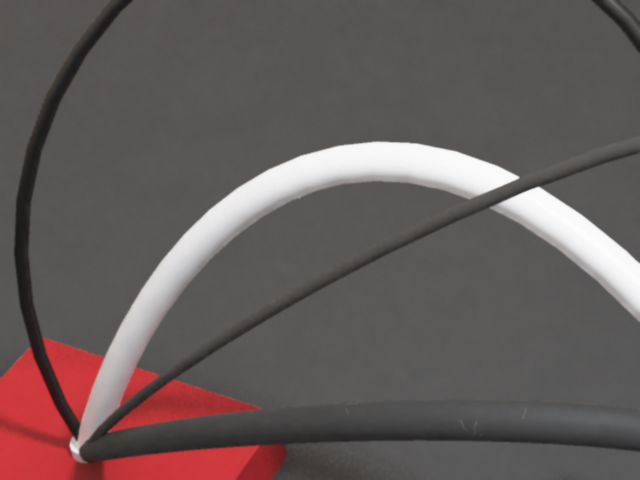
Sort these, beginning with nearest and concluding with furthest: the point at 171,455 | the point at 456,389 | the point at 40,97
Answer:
the point at 171,455
the point at 456,389
the point at 40,97

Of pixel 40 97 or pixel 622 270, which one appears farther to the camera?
pixel 40 97

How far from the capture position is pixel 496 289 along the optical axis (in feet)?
2.19

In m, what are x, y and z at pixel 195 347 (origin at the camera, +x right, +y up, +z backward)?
(-0.056, -0.048, -0.651)

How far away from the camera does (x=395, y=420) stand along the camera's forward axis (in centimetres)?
35.5

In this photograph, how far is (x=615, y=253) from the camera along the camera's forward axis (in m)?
0.41

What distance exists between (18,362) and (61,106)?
24.4 cm

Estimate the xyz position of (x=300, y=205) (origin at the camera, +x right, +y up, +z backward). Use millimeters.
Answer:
(-10, 17, -729)

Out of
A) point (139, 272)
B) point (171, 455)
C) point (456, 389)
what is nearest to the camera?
point (171, 455)

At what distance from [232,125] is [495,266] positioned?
18.6 cm

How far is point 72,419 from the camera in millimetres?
549

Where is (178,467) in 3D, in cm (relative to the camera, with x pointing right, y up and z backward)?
(-5.4, -8.8, -55.6)

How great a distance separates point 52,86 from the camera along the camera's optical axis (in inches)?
17.10

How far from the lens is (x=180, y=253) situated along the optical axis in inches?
18.36

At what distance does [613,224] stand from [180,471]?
263mm

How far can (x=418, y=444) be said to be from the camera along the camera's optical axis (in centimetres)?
59.6

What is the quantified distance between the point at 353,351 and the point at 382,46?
260 millimetres

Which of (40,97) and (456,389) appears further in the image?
(40,97)

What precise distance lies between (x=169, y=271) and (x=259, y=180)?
5.1 centimetres

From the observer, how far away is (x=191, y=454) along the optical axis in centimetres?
56.1

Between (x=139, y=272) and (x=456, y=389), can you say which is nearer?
(x=456, y=389)

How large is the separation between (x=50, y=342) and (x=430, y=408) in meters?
0.30

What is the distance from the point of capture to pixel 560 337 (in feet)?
2.10
